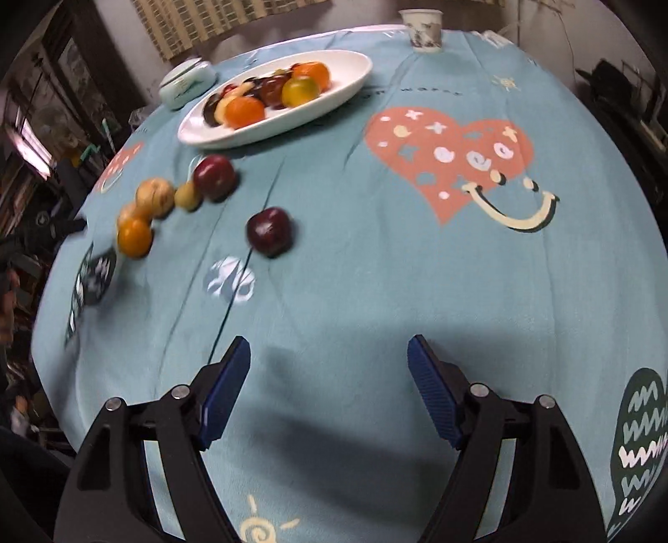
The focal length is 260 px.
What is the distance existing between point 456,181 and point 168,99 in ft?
1.878

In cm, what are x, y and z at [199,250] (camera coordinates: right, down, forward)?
(-10.5, -1.8, 18.6)

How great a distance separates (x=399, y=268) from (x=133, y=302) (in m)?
0.222

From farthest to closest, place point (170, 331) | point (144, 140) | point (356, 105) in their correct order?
point (144, 140), point (356, 105), point (170, 331)

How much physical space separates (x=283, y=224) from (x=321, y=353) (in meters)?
0.081

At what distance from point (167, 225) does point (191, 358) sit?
142 millimetres

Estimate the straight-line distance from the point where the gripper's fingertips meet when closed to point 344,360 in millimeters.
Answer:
11

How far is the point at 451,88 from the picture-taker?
21.4 cm

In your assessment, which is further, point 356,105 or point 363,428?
point 356,105

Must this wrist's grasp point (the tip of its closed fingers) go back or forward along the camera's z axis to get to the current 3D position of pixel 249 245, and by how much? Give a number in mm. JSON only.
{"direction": "forward", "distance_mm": 47}

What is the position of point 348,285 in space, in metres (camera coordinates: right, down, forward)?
(0.010, 0.007, 0.147)

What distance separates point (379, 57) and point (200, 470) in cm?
47.3

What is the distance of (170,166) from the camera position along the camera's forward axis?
261 mm

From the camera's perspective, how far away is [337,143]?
0.201 meters

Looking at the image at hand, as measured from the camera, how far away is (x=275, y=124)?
0.194 metres

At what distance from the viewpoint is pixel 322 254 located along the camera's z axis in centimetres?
16.0

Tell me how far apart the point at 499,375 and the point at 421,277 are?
0.071 metres

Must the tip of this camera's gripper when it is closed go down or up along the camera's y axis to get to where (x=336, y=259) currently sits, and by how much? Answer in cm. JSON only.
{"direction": "up", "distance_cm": 4.5}

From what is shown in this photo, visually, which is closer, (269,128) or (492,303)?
(492,303)

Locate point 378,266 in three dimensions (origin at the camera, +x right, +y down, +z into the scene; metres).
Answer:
(0.028, -0.004, 0.148)

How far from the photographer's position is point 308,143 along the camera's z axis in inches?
8.28

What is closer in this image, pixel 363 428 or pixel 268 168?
pixel 363 428

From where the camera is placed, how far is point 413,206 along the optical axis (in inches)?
6.29

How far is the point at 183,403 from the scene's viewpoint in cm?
6.4

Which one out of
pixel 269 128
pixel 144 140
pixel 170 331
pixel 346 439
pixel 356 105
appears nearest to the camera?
pixel 346 439

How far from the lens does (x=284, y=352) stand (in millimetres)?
137

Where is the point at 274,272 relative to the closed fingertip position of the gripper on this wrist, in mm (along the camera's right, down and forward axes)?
(-37, -37, 33)
